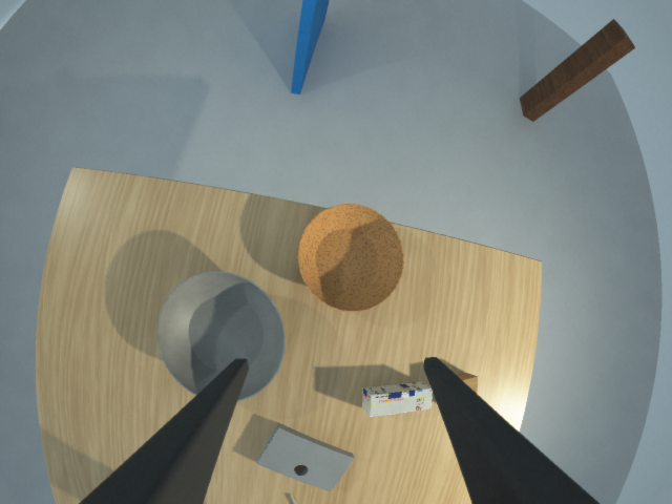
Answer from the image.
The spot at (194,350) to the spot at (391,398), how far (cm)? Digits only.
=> 23.3
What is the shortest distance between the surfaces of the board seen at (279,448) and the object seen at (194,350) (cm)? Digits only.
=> 5.9
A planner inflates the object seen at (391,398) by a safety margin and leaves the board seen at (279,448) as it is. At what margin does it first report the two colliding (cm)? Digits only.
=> 6.3
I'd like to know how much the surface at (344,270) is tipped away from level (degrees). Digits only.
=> 0
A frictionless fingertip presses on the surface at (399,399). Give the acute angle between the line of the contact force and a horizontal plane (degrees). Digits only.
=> 90
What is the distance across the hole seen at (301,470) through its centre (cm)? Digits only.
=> 1.7
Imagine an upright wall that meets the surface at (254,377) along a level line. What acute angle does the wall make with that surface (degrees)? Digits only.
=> 36
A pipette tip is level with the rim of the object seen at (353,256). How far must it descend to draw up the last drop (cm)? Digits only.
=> 3.0
